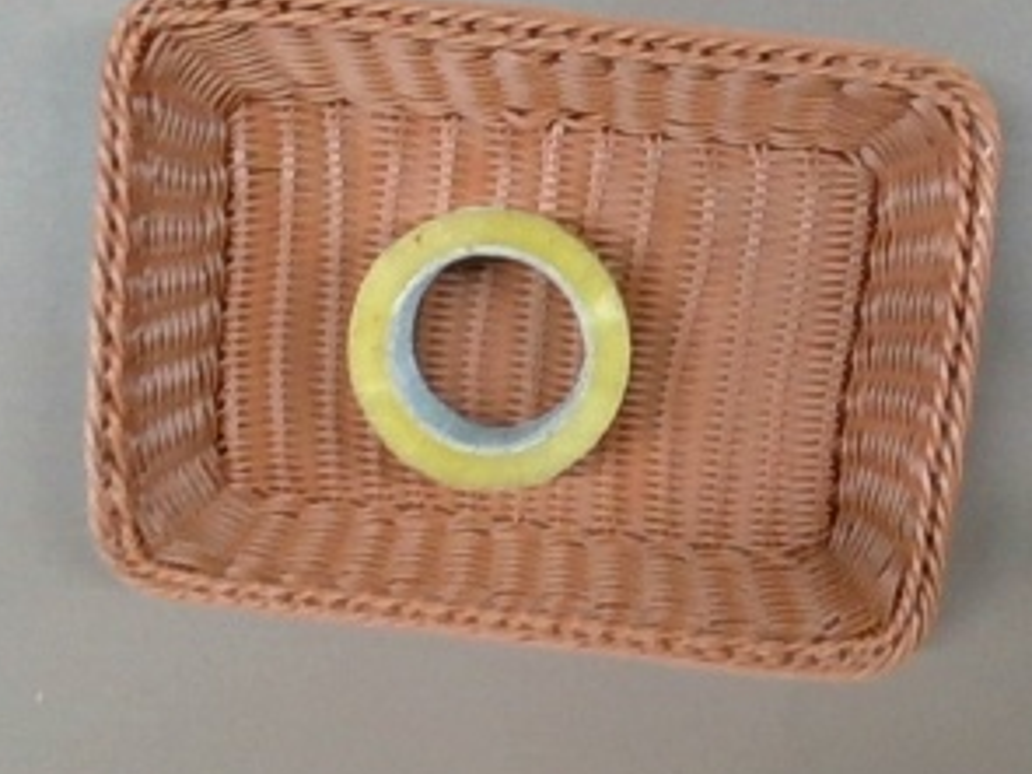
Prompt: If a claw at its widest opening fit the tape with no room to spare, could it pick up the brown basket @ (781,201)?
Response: no

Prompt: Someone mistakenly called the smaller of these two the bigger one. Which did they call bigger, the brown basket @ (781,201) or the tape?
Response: the tape

